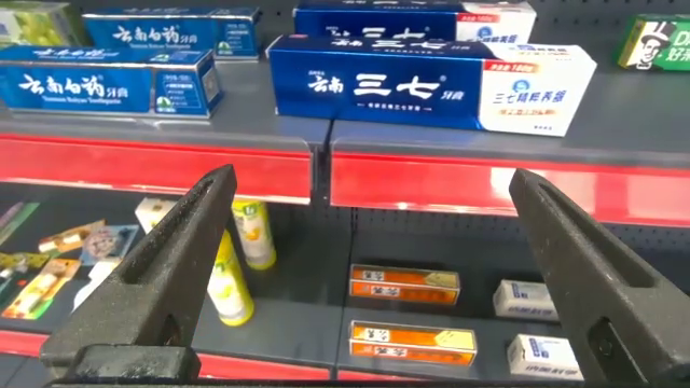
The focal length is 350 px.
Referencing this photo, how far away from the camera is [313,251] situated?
67.1cm

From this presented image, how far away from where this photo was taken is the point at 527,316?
1.950 ft

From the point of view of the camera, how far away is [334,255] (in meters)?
0.67

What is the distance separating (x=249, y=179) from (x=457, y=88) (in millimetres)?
165

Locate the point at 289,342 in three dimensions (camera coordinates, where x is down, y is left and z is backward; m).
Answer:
(0.228, 0.083, -0.556)

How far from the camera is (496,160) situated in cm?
25.0

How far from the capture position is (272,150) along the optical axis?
253mm

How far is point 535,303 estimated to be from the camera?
0.58m

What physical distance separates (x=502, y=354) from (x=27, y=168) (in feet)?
2.08

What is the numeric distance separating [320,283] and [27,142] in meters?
0.45

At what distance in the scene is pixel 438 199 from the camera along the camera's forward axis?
0.870 feet

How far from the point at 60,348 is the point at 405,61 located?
0.775 feet

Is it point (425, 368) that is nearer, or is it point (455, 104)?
point (455, 104)

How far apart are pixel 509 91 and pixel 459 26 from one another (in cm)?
11.4

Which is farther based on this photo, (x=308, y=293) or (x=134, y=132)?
(x=308, y=293)

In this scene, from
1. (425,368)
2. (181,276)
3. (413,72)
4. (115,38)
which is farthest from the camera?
(425,368)

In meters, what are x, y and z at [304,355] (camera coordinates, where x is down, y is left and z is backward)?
(0.243, 0.058, -0.544)

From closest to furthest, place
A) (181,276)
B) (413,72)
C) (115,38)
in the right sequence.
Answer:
(181,276)
(413,72)
(115,38)

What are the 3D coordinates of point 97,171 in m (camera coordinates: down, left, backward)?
(-0.020, 0.193, -0.279)

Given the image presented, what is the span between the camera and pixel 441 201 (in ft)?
0.87

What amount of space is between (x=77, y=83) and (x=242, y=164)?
144mm

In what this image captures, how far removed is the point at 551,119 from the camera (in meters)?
0.26

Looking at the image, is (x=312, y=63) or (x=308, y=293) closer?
(x=312, y=63)
